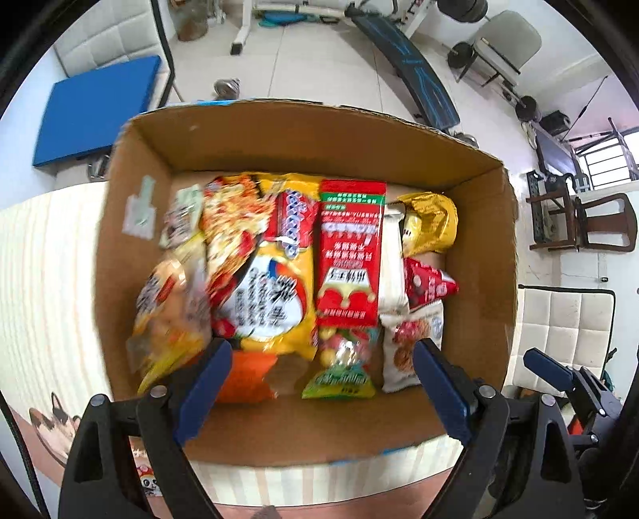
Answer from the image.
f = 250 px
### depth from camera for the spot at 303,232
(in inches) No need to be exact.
8 inches

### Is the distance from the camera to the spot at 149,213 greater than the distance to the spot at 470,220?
no

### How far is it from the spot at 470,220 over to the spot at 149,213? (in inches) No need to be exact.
12 inches

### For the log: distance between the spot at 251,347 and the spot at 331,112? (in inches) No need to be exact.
8 inches

